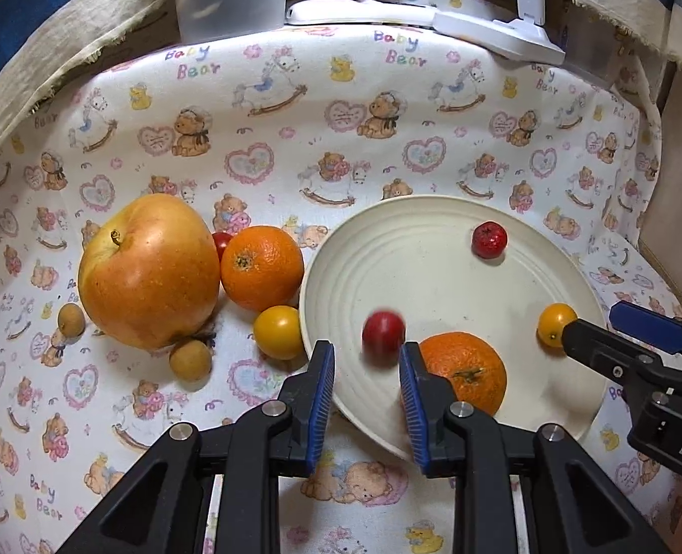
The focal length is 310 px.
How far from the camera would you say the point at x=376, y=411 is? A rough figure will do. around 13 centimetres
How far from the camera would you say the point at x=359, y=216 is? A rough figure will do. around 21 centimetres
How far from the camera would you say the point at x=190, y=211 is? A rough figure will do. around 15 centimetres
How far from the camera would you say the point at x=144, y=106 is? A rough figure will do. around 15 centimetres
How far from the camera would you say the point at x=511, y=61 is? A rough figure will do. around 16 centimetres
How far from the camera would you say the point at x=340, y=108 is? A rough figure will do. around 18 centimetres
